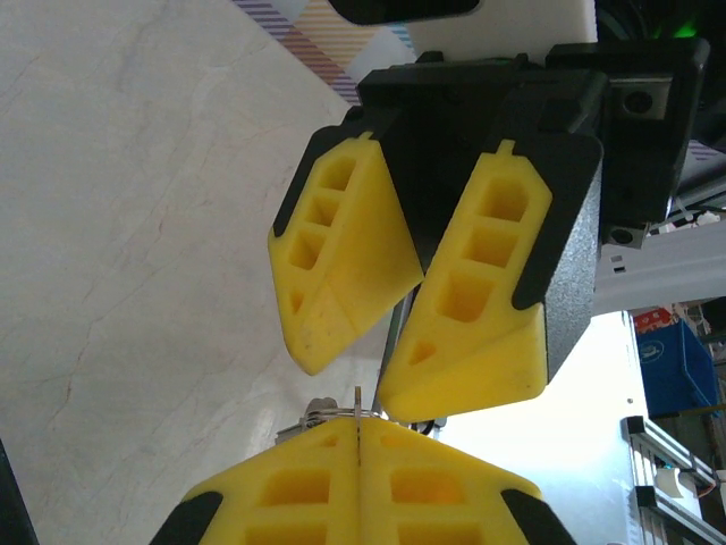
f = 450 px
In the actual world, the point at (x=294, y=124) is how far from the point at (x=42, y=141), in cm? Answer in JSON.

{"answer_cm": 25.0}

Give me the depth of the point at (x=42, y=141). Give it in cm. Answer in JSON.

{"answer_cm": 32.7}

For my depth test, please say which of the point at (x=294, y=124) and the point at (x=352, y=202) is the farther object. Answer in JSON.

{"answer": "point at (x=294, y=124)"}

